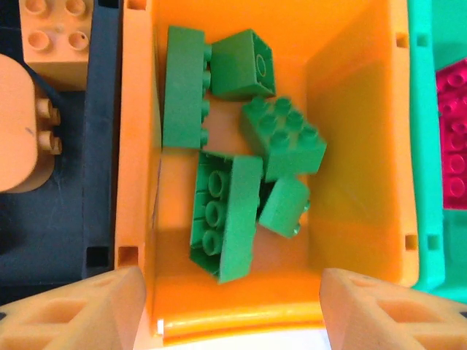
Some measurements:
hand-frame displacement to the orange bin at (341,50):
6.1 cm to the right, then 6.6 cm up, then 10.4 cm forward
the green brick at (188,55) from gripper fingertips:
11.4 cm
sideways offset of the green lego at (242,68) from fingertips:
0.7 cm to the right
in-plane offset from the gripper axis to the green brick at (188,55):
2.2 cm to the left, then 6.4 cm up
